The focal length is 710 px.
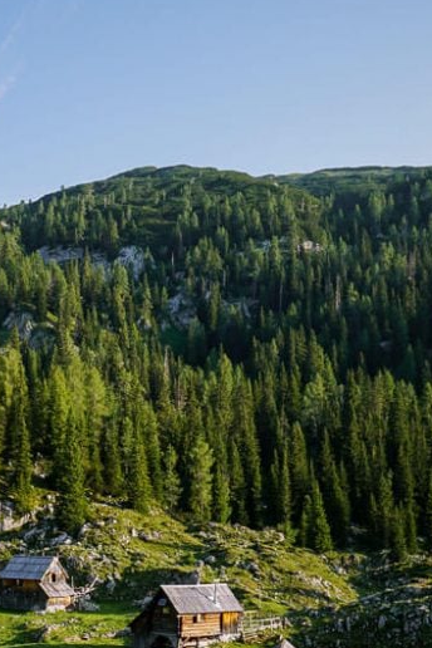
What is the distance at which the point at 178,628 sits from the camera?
176 ft

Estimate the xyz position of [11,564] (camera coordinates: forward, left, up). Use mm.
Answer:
(72554, 22079, -26493)

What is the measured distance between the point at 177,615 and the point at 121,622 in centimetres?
1290

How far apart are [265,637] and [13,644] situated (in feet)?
73.3

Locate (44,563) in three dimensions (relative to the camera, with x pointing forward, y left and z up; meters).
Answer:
(71.14, 18.09, -25.75)

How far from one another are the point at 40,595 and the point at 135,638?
64.3 feet

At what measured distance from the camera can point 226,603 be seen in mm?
58569

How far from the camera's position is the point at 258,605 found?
71676 mm

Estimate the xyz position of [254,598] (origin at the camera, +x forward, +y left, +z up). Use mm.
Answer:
(73810, -4250, -30153)

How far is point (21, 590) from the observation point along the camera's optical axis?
233 ft

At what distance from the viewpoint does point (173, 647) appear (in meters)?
53.7

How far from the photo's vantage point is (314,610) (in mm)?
71701

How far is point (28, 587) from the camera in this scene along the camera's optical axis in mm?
70766

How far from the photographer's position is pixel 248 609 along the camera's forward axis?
70.4 m

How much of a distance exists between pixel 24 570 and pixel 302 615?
2939 cm

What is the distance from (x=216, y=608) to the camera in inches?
2234
